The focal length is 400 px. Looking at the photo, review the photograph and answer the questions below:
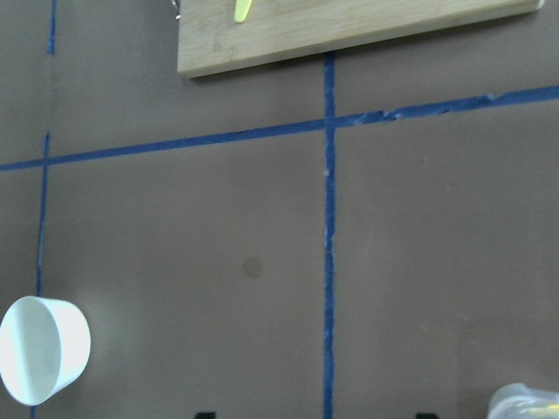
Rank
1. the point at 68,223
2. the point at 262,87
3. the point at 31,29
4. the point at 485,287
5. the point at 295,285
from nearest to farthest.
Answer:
the point at 485,287
the point at 295,285
the point at 262,87
the point at 68,223
the point at 31,29

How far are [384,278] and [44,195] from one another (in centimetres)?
45.0

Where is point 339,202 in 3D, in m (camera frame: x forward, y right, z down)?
(0.356, 0.052, -0.005)

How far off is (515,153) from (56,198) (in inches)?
20.27

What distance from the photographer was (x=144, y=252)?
45.0cm

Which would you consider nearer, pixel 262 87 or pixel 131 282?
pixel 262 87

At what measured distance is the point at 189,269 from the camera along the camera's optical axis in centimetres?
42.2

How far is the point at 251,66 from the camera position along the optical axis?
0.406 metres

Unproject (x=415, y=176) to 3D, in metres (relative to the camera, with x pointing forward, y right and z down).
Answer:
(0.330, 0.110, -0.026)

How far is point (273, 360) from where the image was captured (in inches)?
14.72

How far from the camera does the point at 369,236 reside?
343mm

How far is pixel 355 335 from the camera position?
34.3cm

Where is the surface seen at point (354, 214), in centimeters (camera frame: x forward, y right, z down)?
(35.0, 6.4, 0.5)

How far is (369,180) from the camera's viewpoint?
34.6cm

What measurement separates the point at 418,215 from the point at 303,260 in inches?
4.26

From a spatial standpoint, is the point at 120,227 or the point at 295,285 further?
the point at 120,227

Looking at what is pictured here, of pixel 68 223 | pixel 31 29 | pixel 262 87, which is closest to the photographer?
pixel 262 87

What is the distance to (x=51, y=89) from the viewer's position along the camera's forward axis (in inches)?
21.29

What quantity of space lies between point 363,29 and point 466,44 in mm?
83

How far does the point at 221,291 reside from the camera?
0.404 meters

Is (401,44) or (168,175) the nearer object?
(401,44)

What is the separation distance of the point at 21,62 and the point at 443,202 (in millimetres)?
597

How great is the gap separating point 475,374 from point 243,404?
0.209 metres
